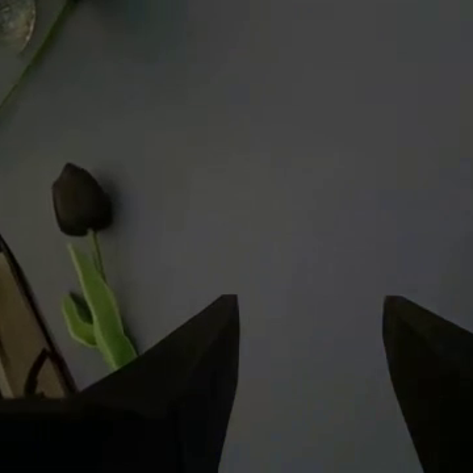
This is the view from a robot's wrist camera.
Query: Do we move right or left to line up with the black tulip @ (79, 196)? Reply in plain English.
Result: Left for the black tulip @ (79, 196).
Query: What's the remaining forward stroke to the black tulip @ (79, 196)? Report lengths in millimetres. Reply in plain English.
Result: Still 165 millimeters.
